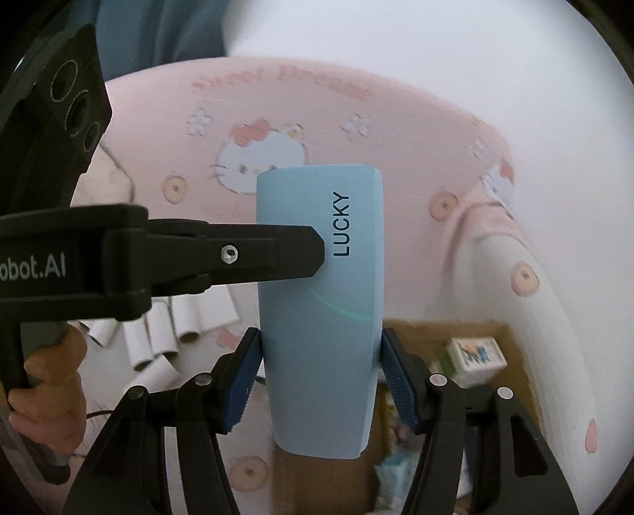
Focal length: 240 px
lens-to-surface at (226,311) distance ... 42.4 centimetres.
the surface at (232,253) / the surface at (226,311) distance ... 39.0 centimetres.
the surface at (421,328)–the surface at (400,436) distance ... 17.3 centimetres.
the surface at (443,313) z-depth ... 45.1 centimetres.
